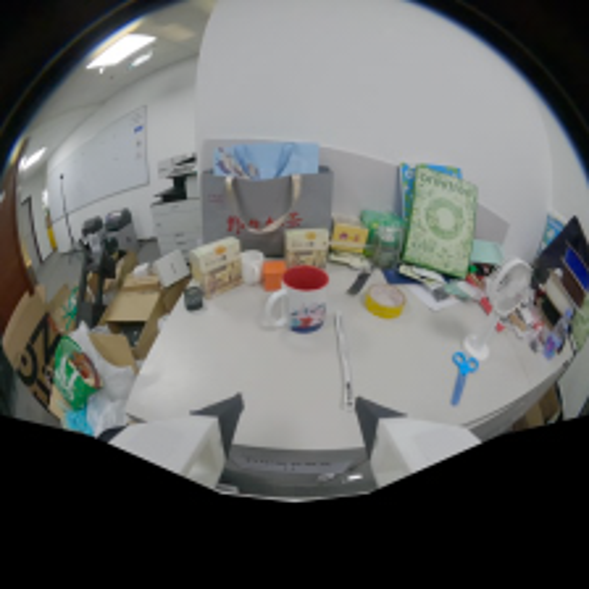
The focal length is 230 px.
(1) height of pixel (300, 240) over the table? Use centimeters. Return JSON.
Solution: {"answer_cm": 9.6}
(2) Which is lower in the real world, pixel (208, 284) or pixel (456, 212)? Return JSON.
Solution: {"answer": "pixel (208, 284)"}
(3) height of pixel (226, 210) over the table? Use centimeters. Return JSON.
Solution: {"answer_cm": 15.1}
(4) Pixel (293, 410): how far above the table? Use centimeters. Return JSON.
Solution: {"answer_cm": 0.0}
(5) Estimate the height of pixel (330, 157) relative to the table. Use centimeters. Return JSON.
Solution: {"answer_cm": 27.6}
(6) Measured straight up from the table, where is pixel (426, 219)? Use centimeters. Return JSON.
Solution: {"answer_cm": 15.2}
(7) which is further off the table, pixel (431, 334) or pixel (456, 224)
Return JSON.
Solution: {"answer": "pixel (456, 224)"}
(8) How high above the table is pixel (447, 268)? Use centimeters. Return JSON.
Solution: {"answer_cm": 4.6}
